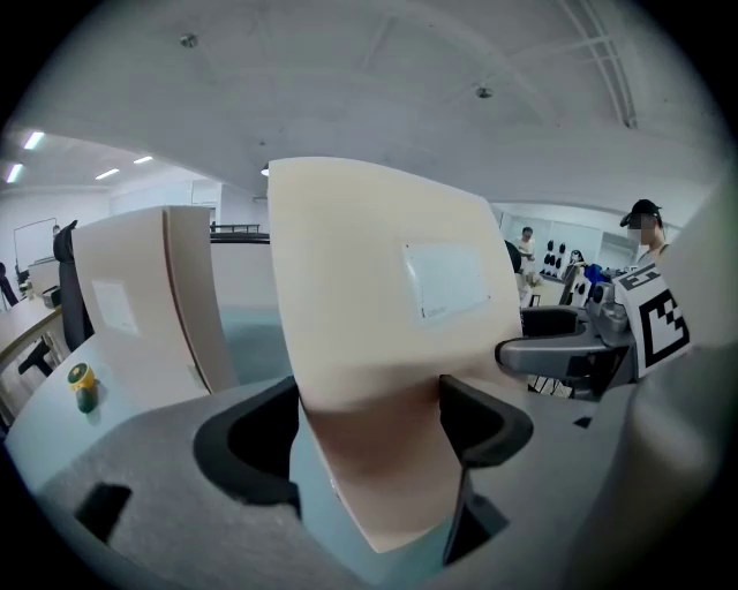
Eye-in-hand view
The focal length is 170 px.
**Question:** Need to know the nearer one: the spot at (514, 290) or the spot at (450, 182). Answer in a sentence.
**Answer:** Looking at the spot at (514, 290) and the spot at (450, 182), what sits nearer the lens is the spot at (514, 290).

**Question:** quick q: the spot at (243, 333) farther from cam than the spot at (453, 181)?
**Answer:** No

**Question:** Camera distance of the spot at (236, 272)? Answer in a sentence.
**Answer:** Seen from the camera, the spot at (236, 272) lies at a depth of 529mm.

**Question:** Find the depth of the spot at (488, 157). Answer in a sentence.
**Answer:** From where the picture was taken, the spot at (488, 157) is about 2544mm away.

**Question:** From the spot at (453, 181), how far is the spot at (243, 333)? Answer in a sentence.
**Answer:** A string stretched from the spot at (453, 181) to the spot at (243, 333) would measure 4891mm.

